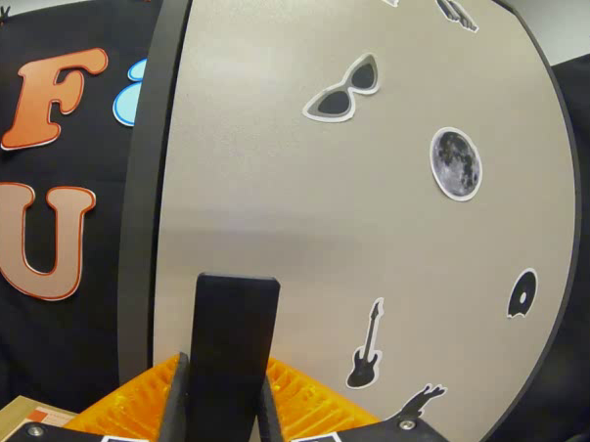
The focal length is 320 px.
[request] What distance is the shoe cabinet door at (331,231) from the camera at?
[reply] about 15.8cm
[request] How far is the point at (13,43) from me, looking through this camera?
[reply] about 53.9cm
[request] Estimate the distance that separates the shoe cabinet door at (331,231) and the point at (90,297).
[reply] about 63.4cm
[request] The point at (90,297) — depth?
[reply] about 56.7cm
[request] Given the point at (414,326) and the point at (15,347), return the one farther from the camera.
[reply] the point at (15,347)
